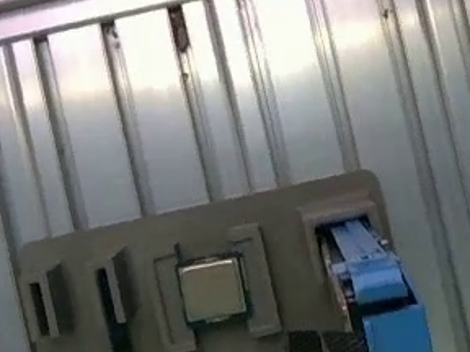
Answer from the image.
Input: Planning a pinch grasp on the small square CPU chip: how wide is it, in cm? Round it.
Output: 3
